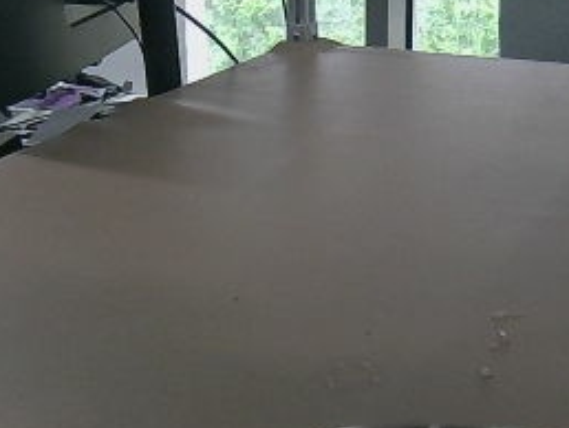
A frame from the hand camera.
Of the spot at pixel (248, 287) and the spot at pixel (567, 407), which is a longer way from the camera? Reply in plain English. The spot at pixel (248, 287) is further.
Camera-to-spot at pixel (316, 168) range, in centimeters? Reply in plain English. About 90.7 centimeters from the camera.
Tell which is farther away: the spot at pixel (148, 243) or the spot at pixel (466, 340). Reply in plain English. The spot at pixel (148, 243) is more distant.
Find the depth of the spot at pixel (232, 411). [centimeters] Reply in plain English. Somewhere near 52.2 centimeters.
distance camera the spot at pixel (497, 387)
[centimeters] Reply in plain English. 53.5 centimeters or so.
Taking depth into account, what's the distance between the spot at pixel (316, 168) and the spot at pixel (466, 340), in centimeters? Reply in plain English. Somewhere around 34.7 centimeters.
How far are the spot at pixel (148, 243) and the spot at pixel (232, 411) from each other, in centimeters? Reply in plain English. ~24.7 centimeters
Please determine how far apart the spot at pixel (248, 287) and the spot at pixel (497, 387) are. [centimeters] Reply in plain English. About 19.6 centimeters apart.
